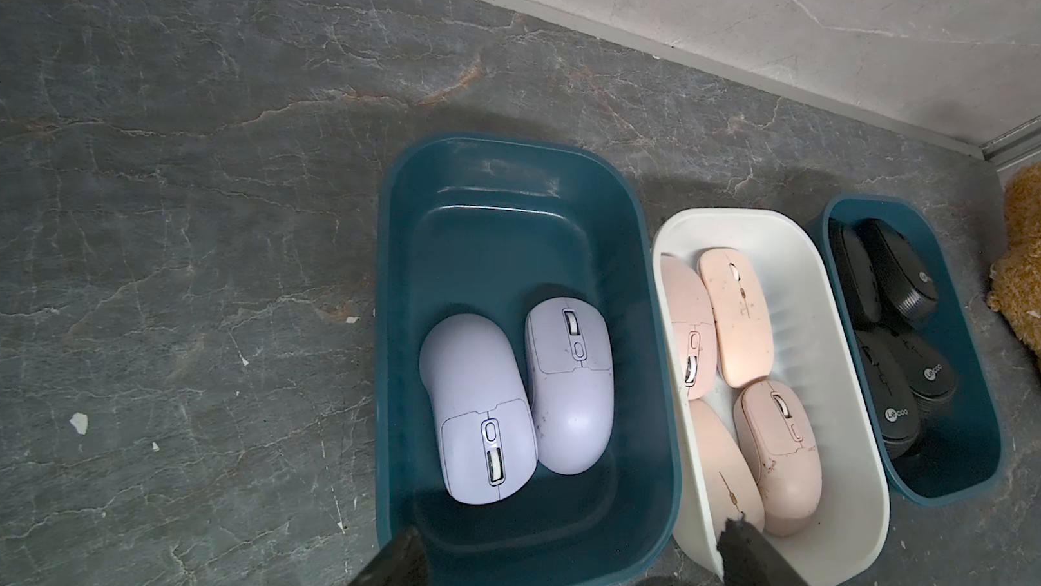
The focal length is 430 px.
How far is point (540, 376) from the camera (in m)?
0.28
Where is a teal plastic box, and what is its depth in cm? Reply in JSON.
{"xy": [511, 222], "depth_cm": 32.6}
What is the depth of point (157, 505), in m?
0.22
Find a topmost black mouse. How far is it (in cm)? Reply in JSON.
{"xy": [906, 283], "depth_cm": 38.5}
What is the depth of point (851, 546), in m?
0.30
